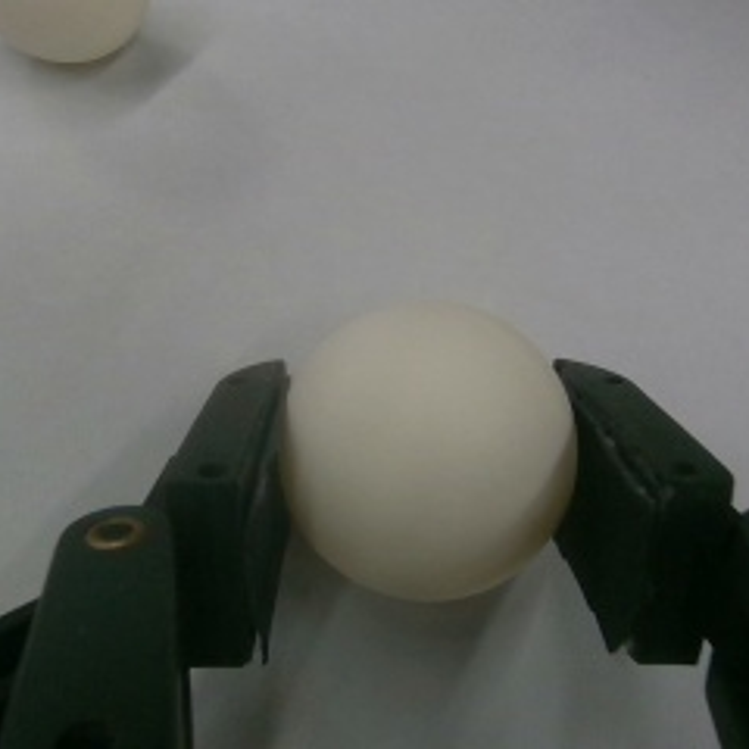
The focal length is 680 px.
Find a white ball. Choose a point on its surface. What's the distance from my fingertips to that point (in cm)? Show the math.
Where the fingertips would meet: at (411, 419), depth ≈ 11.4 cm
White ball: at (429, 457), depth ≈ 7.0 cm
Forward = object depth − fingertip depth = 7.0 − 11.4 = -4.4 cm
Right of the fingertips ≈ -0.2 cm
Down from the fingertips ≈ 0.1 cm
Total distance = √(forward² + right² + down²) = √((-4.4)² + (-0.2)² + 0.1²) = 4.4 cm
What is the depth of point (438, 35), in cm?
17.8
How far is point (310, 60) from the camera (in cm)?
16.6
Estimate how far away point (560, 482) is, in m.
0.08
